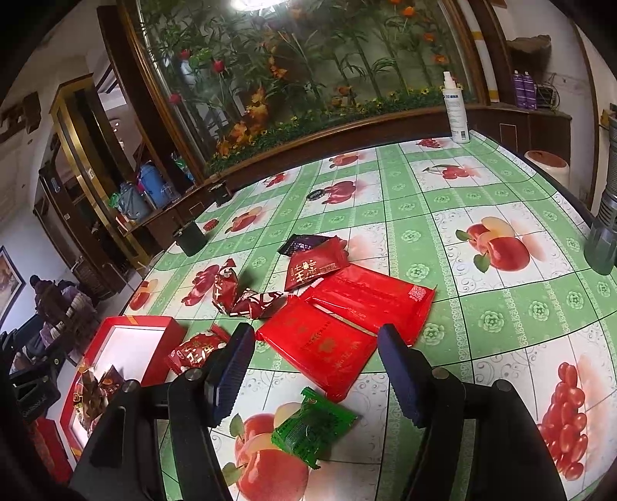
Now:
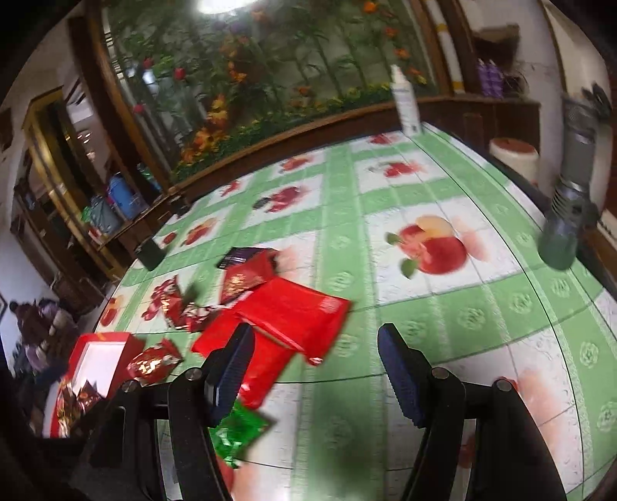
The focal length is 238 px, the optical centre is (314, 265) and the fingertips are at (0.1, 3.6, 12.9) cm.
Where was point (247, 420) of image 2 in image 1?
[334, 413]
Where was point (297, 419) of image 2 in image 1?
[386, 410]
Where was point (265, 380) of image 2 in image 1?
[350, 370]
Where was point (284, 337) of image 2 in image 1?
[369, 324]
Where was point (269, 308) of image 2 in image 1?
[349, 295]
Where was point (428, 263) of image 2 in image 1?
[497, 259]
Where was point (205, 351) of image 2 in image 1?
[271, 340]
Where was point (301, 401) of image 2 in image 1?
[390, 391]
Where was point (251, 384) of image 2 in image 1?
[335, 373]
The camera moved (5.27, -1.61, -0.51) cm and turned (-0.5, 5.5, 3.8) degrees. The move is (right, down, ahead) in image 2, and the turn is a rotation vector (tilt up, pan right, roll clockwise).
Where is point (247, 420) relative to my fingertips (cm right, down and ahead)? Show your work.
In image 1: (334, 413)
Lens distortion: too large to triangulate
Depth ≈ 13.6 cm
Right of the camera ≈ -4.7 cm
Down from the camera ≈ 10.9 cm
Offset = (right, down, depth) - fingertips = (-4.7, 10.9, 13.6) - (0.1, 3.6, 12.9) = (-4.8, 7.3, 0.7) cm
Would closing now pinch that exact spot? no
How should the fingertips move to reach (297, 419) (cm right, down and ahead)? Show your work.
In image 1: (386, 410)
Lens distortion: too large to triangulate
Depth ≈ 14.1 cm
Right of the camera ≈ -1.2 cm
Down from the camera ≈ 10.7 cm
Offset = (right, down, depth) - fingertips = (-1.2, 10.7, 14.1) - (0.1, 3.6, 12.9) = (-1.3, 7.1, 1.2) cm
Would closing now pinch that exact spot? no
